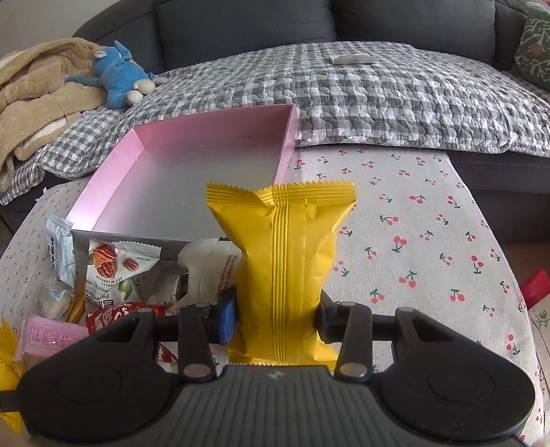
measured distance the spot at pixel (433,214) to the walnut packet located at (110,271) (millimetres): 288
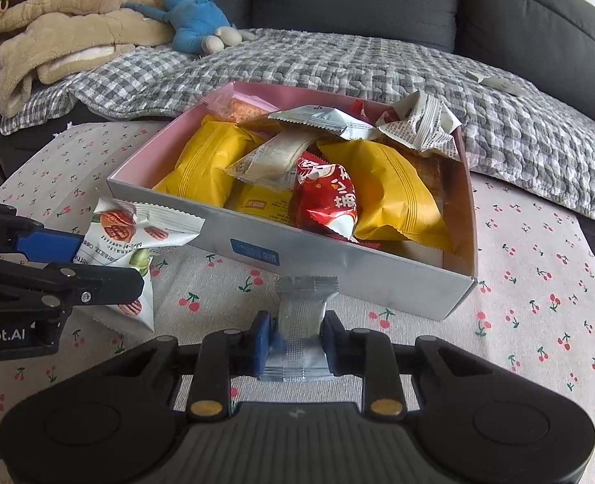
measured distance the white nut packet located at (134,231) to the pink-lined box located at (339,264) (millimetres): 112
